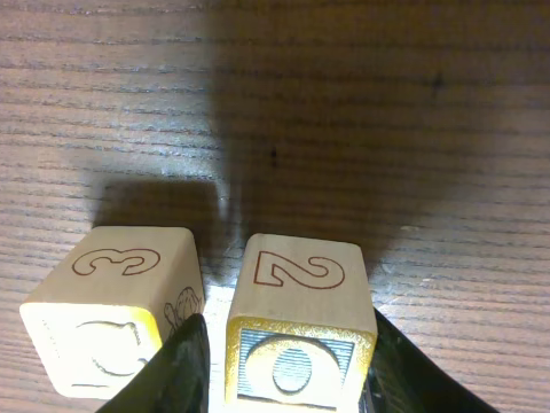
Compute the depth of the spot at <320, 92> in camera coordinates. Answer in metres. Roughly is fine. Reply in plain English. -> The camera sees the spot at <320, 92> at a depth of 0.08 metres.
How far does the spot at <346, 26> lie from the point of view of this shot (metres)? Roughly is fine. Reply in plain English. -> The spot at <346, 26> lies at roughly 0.07 metres from the camera.
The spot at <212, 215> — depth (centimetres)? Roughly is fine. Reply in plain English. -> Relative to the camera, the spot at <212, 215> sits at a depth of 10 centimetres.
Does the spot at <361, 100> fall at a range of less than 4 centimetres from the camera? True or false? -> false
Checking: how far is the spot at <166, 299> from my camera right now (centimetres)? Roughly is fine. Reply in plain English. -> The spot at <166, 299> is at a depth of 8 centimetres.
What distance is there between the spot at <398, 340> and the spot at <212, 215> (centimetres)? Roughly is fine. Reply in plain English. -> A string stretched from the spot at <398, 340> to the spot at <212, 215> would measure 5 centimetres.
